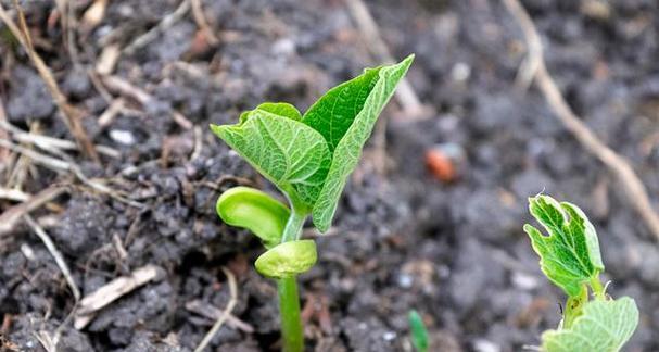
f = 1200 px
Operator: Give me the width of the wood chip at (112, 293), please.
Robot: 5 mm.
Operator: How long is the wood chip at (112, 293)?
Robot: 26 mm.
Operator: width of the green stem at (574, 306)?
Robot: 4 mm.
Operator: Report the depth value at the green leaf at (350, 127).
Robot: 253 mm.
